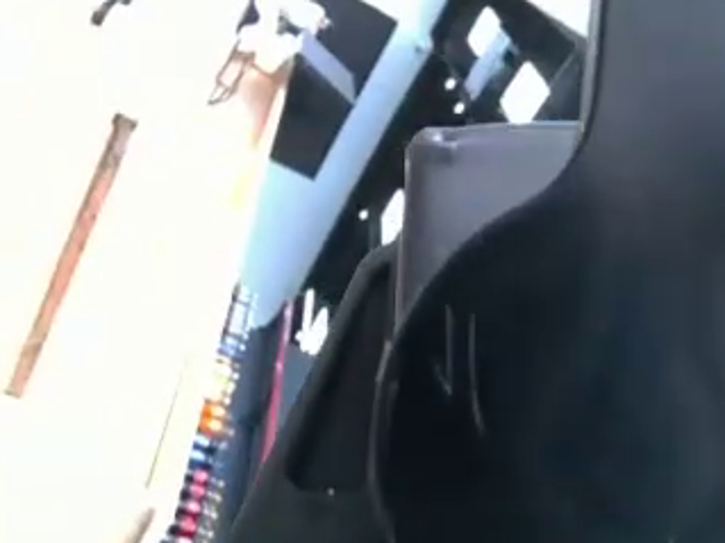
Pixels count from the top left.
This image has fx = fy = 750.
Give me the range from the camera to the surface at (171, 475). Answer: 80.5 cm.
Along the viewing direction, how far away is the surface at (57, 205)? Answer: 64.1 cm.
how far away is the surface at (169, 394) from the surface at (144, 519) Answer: 14.6 cm.
